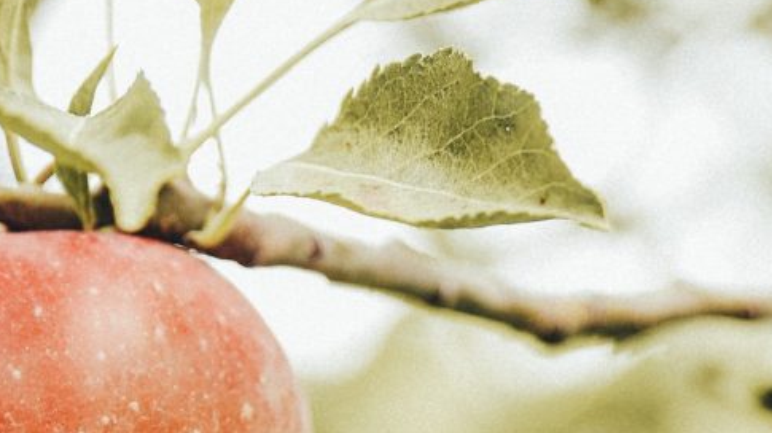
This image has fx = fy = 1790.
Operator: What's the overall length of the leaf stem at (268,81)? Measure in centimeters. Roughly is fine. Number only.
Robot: 3
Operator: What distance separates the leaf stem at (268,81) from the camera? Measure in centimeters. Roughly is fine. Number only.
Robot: 25
